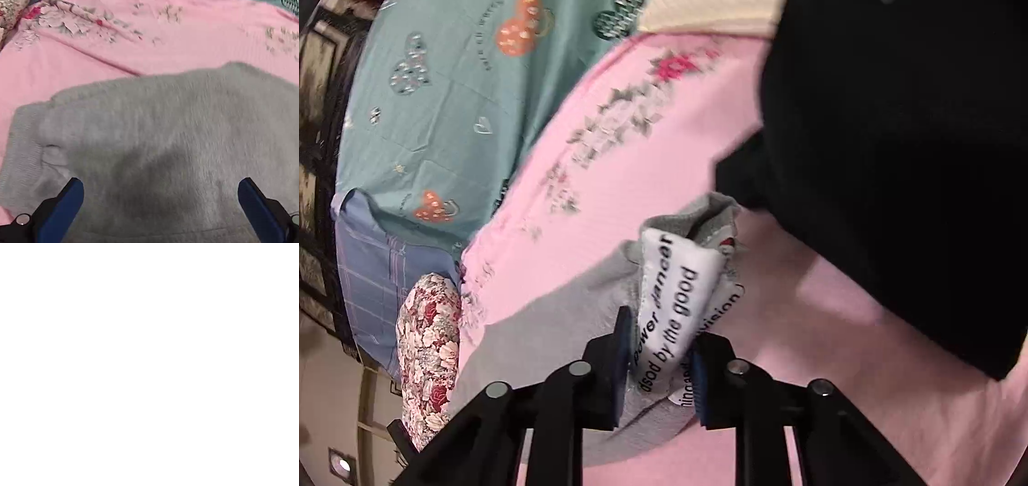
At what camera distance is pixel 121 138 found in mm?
154

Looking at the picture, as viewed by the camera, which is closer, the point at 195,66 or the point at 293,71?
the point at 195,66

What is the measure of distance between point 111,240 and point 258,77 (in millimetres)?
267

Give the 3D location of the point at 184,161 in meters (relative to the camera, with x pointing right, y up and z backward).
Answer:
(0.029, -0.032, -0.156)

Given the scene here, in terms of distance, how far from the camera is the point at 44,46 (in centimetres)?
28.1

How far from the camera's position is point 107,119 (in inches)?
6.07

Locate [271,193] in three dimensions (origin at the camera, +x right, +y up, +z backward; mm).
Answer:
(110, -65, -143)

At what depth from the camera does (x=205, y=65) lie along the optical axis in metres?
0.287

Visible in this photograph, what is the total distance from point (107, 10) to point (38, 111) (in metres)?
0.305

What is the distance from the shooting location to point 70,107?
0.493ft

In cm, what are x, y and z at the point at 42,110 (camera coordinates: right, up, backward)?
(-9.1, 0.9, -14.8)

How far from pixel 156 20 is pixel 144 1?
0.081m

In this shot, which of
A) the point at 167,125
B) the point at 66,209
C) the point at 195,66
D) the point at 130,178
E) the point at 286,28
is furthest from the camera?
the point at 286,28

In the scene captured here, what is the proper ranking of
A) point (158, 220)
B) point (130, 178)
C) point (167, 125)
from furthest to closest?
point (167, 125) > point (130, 178) > point (158, 220)

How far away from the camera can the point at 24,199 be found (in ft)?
0.357

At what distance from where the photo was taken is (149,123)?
0.539ft

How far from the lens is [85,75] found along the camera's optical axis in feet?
0.822

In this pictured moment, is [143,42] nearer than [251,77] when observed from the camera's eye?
No

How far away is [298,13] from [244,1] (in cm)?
34.8

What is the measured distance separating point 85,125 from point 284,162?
195 mm

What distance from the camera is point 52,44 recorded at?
285 mm

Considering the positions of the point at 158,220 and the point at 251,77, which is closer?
the point at 158,220

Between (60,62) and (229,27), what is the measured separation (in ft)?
1.180
